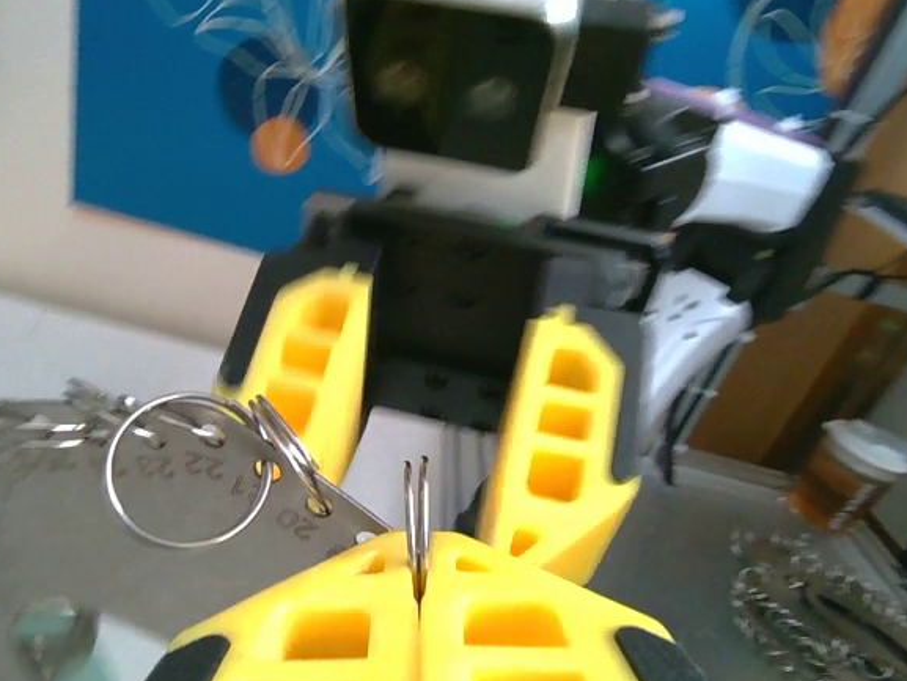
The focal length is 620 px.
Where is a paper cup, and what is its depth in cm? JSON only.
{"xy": [849, 478], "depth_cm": 74.2}
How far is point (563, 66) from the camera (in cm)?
11.6
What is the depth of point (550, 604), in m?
0.070
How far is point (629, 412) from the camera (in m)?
0.126
